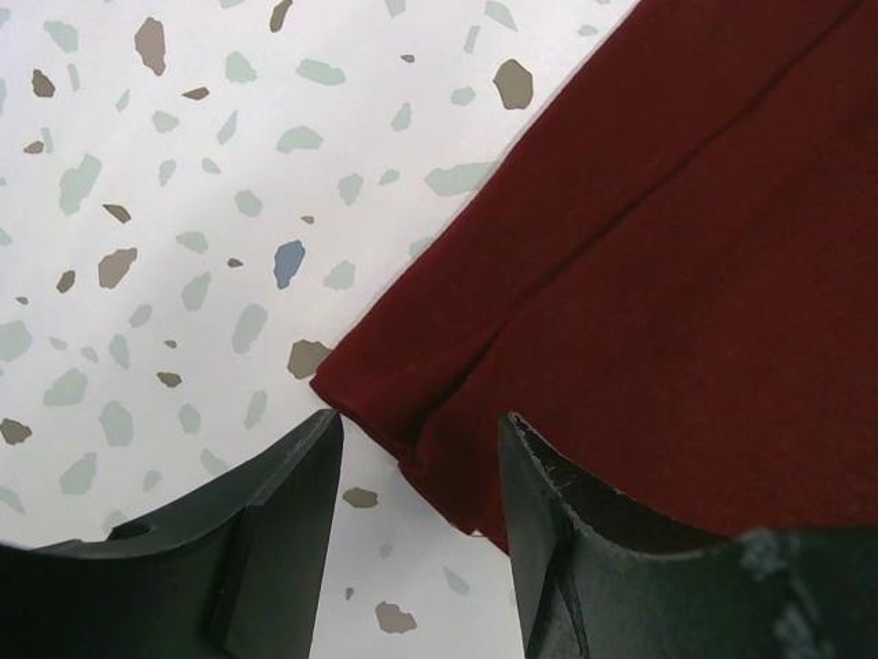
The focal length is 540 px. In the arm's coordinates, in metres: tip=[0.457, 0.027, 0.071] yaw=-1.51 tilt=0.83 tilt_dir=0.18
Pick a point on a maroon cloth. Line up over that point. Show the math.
Maroon cloth: pixel (653, 287)
Where the gripper would land: (440, 398)
Offset right in the image: about 0.077 m
Offset up in the image: about 0.040 m
Image right, in the arm's axes = (cos(yaw), sin(yaw)) = (cos(-1.51), sin(-1.51)) = (0.061, -0.998)
Image up, in the arm's axes = (-sin(yaw), cos(yaw)) = (0.998, 0.061)
Move = offset right * image right + offset up * image up = 0.077 * (0.061, -0.998) + 0.040 * (0.998, 0.061) = (0.045, -0.074) m
Goal = tip + move = (0.457, 0.027) + (0.045, -0.074) = (0.502, -0.047) m
Length of the move = sqrt(0.045^2 + (-0.074)^2) = 0.087 m
Lined up already (within 0.02 m)? 0.087 >= 0.02, so no
